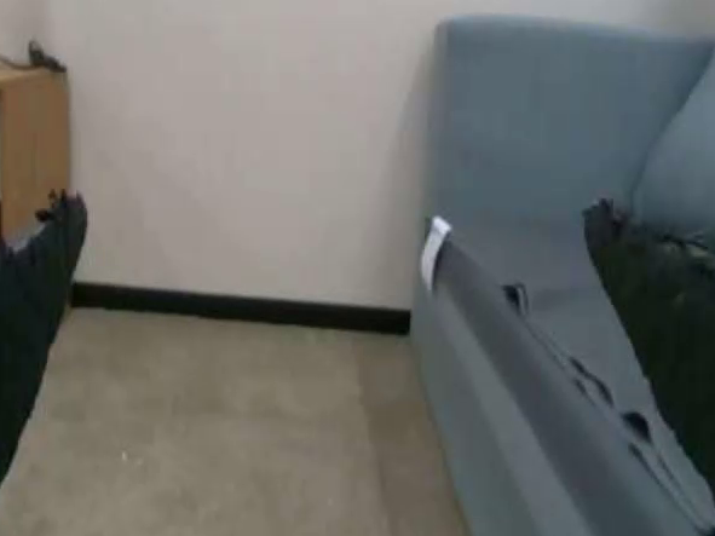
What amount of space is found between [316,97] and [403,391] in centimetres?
52.7

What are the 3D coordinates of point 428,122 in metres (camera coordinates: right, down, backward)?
(0.157, -0.248, -1.349)

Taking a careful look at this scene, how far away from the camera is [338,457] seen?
104.7cm

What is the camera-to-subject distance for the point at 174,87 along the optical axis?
129.7cm

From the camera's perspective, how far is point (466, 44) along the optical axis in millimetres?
1214

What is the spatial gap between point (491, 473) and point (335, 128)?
0.76 metres

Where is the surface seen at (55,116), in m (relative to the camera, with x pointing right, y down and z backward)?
(-0.649, -0.243, -1.178)

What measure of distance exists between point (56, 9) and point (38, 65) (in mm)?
117

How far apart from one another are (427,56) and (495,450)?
2.587ft

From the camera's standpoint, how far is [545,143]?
1234 millimetres

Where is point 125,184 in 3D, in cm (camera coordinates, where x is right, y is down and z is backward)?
(-54.9, -14.7, -132.8)

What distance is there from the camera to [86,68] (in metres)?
1.26

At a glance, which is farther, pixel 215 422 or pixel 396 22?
pixel 396 22

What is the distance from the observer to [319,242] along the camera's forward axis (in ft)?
4.64

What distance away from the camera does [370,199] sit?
140.5 cm

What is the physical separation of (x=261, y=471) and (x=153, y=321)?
0.52 meters

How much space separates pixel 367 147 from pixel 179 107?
0.44 meters

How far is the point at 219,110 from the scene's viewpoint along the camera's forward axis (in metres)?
1.32

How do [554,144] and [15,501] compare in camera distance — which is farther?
[554,144]

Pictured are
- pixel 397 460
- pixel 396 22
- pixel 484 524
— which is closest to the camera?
pixel 484 524

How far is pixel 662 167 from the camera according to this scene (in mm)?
1147

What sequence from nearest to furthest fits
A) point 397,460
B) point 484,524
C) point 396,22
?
1. point 484,524
2. point 397,460
3. point 396,22

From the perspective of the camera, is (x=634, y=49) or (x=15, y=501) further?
(x=634, y=49)
